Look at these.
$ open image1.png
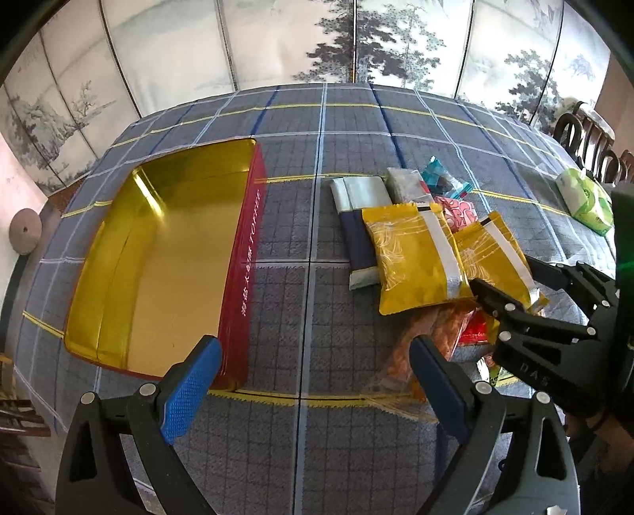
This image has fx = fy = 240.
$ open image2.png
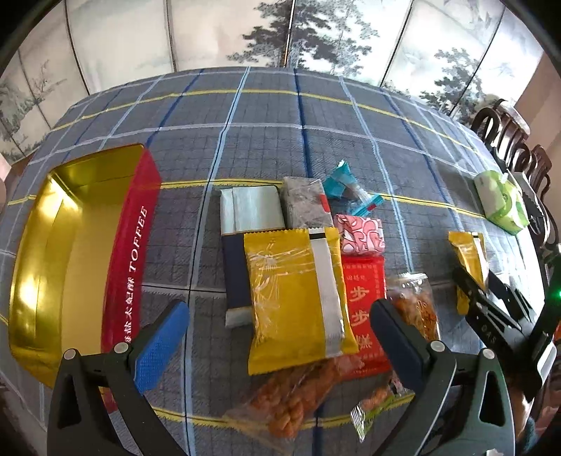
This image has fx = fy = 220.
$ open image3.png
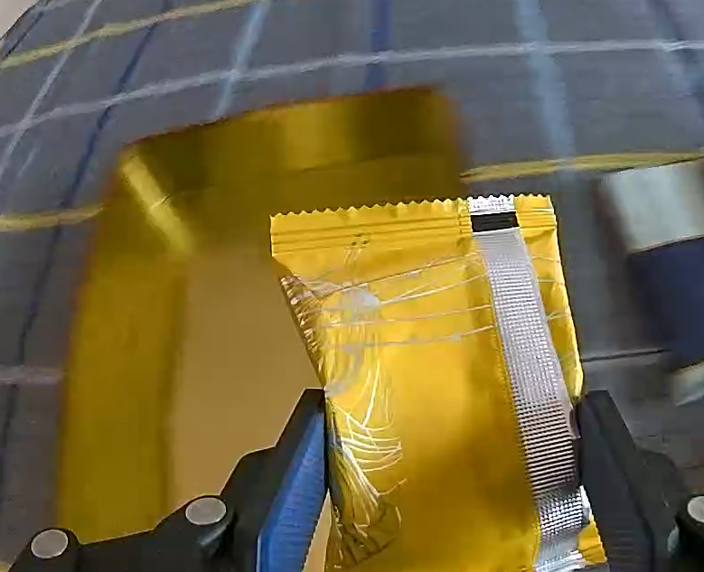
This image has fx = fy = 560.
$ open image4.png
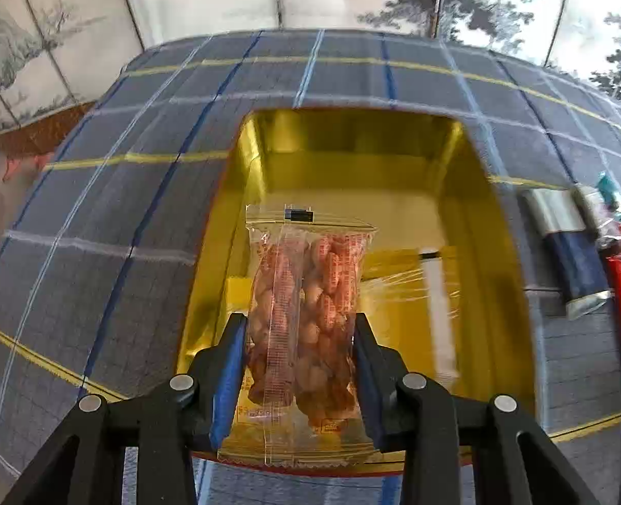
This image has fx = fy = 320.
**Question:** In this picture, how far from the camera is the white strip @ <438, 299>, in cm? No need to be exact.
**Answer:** 17 centimetres from the camera.

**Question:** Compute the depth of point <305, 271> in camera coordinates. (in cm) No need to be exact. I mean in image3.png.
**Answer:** Looks like 14 centimetres.

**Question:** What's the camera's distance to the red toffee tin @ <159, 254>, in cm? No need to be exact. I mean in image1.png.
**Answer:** The depth is 22 centimetres.

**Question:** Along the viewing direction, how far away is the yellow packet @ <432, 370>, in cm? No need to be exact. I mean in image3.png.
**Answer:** I'd say 12 centimetres.

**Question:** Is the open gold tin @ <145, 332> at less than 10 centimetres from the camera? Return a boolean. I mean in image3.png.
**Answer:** False

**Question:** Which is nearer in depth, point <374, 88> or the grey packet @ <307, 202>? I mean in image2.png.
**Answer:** Pretty sure it's the grey packet @ <307, 202>.

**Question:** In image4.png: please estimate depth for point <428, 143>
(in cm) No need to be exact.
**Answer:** I'd say 24 centimetres.

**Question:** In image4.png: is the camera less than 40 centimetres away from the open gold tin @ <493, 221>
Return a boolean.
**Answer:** True

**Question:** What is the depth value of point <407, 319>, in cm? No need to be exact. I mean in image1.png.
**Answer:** The depth is 18 centimetres.

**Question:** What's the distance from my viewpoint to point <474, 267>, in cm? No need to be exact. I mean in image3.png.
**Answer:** Estimated at 13 centimetres.

